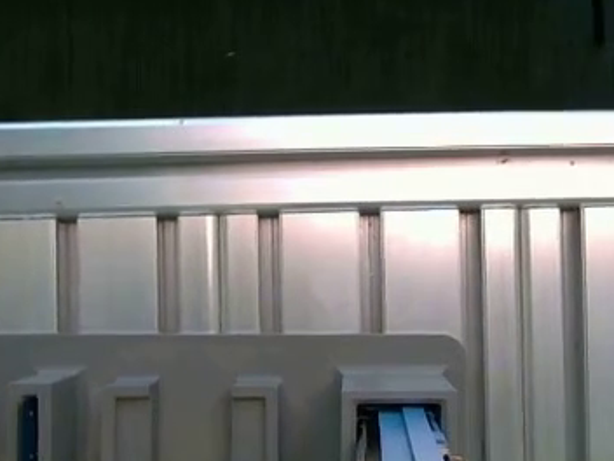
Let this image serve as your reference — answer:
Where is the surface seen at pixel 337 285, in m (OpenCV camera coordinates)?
(0.012, 0.022, 0.270)

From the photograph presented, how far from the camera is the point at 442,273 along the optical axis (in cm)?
26.8

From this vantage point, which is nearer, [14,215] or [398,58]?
[14,215]

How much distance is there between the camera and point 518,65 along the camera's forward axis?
1090 mm

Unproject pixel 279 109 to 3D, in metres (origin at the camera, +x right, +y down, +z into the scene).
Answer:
(-0.040, -0.190, 1.111)

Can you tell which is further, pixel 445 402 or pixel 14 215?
pixel 14 215

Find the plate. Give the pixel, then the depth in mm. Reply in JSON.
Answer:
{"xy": [194, 362], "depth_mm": 264}

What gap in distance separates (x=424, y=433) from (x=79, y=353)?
5.60 inches

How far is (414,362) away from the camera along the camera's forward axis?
259 mm

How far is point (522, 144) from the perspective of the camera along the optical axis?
0.268m

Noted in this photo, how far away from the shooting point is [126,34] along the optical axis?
1133 millimetres

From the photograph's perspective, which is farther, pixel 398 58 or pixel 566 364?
pixel 398 58

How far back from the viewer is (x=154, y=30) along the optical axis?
1130 millimetres

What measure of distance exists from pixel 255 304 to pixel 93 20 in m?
0.990

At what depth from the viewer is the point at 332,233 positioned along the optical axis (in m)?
0.271

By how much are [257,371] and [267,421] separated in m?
0.020

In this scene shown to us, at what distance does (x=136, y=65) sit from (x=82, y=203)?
904mm

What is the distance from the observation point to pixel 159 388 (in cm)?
26.4
